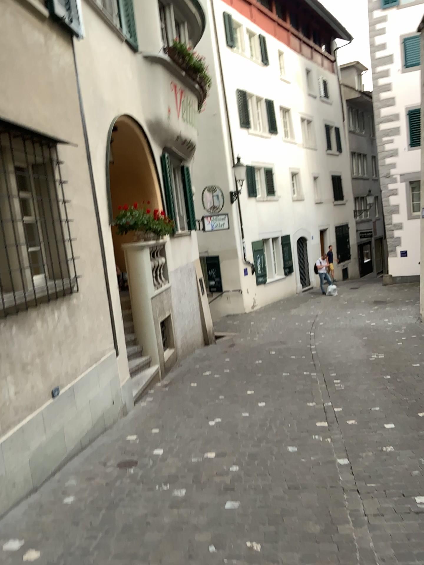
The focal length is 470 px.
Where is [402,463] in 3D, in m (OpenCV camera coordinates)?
(1.49, 1.44, 3.72)

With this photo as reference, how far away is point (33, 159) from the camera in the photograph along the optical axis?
4207 millimetres

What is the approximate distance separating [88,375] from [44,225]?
161cm

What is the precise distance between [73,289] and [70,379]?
0.88 metres

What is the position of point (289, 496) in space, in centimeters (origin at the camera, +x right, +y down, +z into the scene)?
(54, 152, 334)

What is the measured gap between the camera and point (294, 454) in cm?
409

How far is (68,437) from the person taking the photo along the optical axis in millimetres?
4359

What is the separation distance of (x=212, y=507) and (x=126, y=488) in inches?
31.3

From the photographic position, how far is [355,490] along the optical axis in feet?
11.0

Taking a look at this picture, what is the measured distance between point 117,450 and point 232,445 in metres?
1.10

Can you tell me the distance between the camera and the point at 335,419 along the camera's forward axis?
4.87m

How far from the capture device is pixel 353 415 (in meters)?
4.95

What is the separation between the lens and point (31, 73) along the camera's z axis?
433cm

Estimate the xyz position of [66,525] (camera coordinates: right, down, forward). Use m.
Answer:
(-0.97, 1.62, 3.14)

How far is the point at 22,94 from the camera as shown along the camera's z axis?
4145 mm

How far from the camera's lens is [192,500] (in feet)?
11.0
